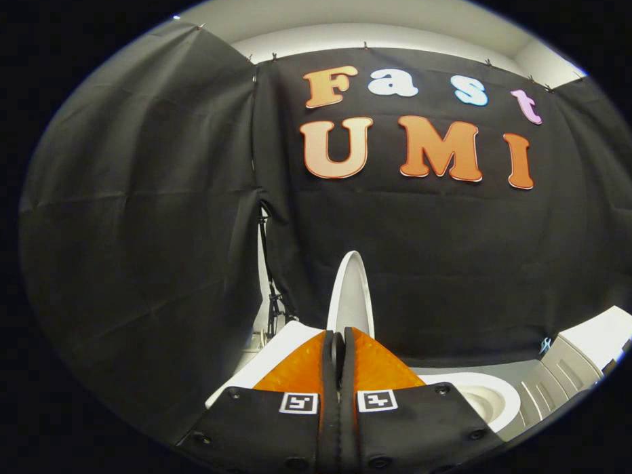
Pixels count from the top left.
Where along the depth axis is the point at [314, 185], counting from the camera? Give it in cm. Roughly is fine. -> Close to 105cm.
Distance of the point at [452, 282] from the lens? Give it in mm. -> Roughly 901mm from the viewpoint.
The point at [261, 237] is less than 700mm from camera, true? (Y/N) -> N
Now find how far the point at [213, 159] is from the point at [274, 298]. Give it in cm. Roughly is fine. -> About 112cm.
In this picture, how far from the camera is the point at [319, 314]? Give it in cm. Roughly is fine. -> It's roughly 135cm from the lens.
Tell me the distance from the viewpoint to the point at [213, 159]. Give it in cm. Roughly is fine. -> 85cm or so.
